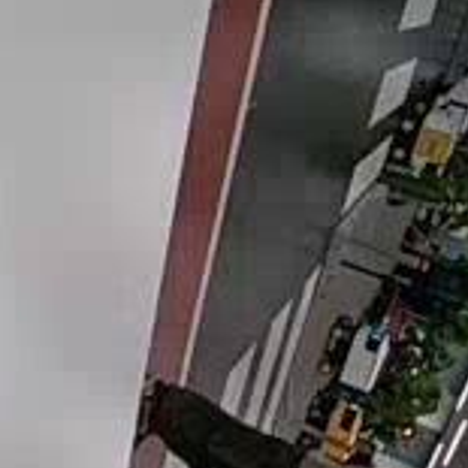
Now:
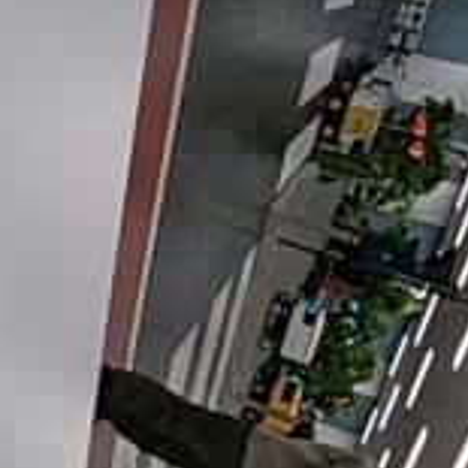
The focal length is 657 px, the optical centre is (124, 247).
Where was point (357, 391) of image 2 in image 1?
[421, 422]
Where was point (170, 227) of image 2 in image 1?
[230, 245]
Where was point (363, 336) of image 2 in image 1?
[429, 366]
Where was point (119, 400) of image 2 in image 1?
[169, 415]
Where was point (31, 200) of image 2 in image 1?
[77, 211]
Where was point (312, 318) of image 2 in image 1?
[375, 344]
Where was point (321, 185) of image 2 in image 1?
[389, 208]
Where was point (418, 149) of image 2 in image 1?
out of view
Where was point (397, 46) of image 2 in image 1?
out of view
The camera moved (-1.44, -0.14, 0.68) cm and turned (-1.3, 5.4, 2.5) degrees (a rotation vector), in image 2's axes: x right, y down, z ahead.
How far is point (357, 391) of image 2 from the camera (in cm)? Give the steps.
Match in image 1: (421, 422)
Lens distortion: small
With the camera's turn undone = (421, 422) rotated by (1.3, -5.4, -2.5) degrees = (355, 389)
Shift in x = 355 − 357 = -2 px, too small to triangulate
Estimated depth ≈ 929.1 cm
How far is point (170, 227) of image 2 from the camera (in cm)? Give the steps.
Match in image 1: (230, 245)
Lens distortion: small
With the camera's turn undone = (230, 245) rotated by (1.3, -5.4, -2.5) degrees = (167, 227)
Shift in x = 167 − 170 = -3 px, too small to triangulate
Estimated depth ≈ 387.6 cm
